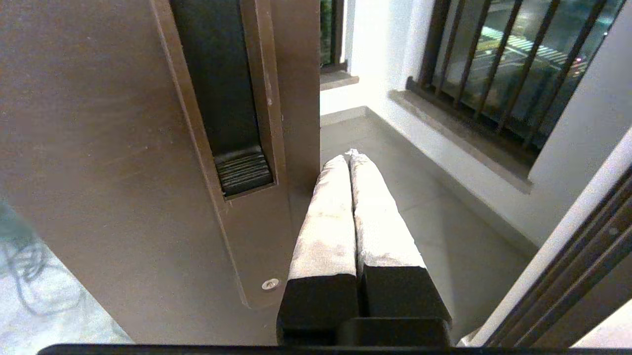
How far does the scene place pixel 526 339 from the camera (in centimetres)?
81.6

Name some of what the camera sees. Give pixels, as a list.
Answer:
- recessed slot handle (232,98)

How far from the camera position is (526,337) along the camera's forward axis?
0.811 meters
